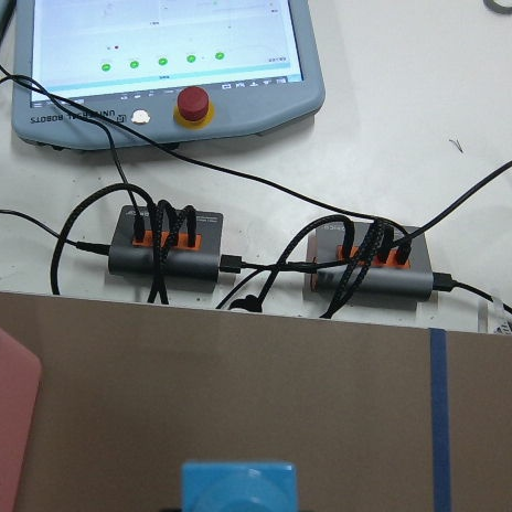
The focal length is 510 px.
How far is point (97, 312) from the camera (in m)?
0.338
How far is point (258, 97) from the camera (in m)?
0.482
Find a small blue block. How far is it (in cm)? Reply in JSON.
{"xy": [238, 493], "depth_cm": 13.4}
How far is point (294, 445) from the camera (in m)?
0.309
